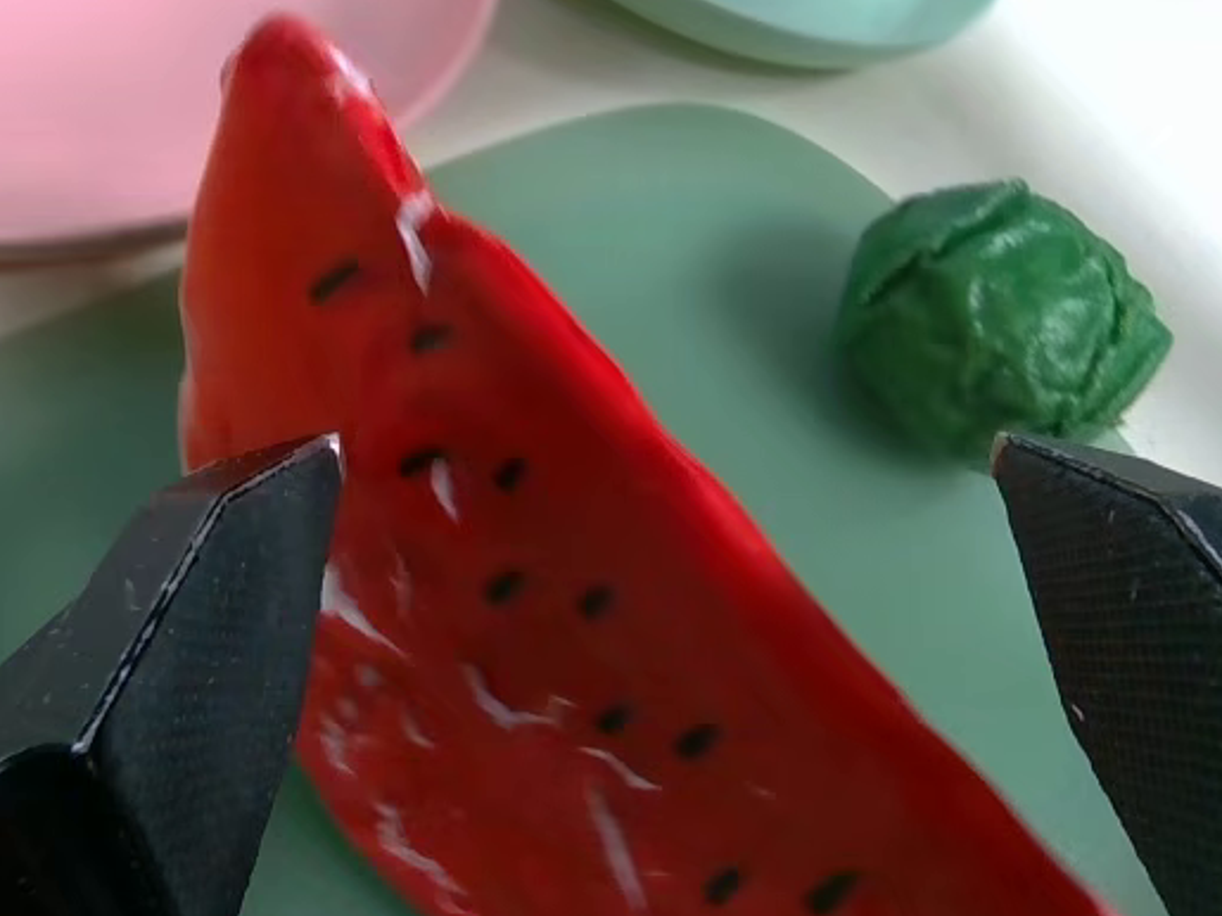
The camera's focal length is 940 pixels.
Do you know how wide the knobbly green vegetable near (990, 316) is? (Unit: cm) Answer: 5.8
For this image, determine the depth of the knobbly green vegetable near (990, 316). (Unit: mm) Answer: 171
